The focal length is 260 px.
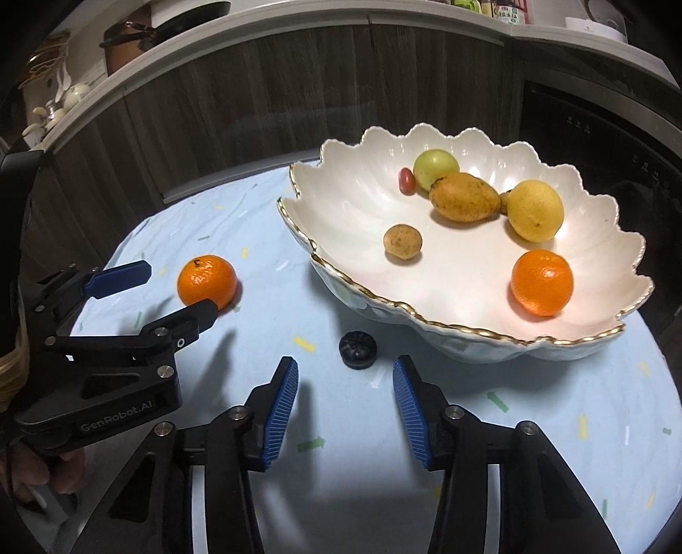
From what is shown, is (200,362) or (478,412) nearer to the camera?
(478,412)

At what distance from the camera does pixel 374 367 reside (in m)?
0.145

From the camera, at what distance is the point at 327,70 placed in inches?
16.43

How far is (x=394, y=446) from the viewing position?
114 millimetres

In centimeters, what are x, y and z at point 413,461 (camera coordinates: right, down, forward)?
(3.4, 8.2, 10.7)

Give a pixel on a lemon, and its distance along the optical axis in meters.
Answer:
(535, 209), 0.160 meters

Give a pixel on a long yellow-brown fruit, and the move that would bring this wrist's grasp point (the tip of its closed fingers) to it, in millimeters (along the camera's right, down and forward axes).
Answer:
[464,197], offset (98, -116, 61)

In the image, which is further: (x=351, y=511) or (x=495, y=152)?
(x=495, y=152)

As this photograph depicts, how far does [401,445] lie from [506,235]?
0.641 ft

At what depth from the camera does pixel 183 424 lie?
0.124 metres

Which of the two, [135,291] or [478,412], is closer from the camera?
[478,412]

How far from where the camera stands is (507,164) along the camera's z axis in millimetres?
227

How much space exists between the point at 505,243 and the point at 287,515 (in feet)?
0.814

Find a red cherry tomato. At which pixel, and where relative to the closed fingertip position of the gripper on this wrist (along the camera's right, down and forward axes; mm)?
[405,180], offset (62, -154, 122)

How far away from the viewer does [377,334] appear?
0.523 feet

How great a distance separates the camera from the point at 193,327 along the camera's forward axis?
12.3cm

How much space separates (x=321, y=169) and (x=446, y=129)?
54.6 cm

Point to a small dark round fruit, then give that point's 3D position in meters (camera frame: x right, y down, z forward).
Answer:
(356,348), at (0.007, 0.030, 0.143)

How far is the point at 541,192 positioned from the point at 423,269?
0.411 ft

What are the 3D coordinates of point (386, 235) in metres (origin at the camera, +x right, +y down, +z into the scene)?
(0.030, -0.041, 0.182)

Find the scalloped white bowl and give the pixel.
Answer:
(426,318)

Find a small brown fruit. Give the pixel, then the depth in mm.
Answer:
[401,241], 174 mm

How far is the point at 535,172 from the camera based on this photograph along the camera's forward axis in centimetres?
20.7
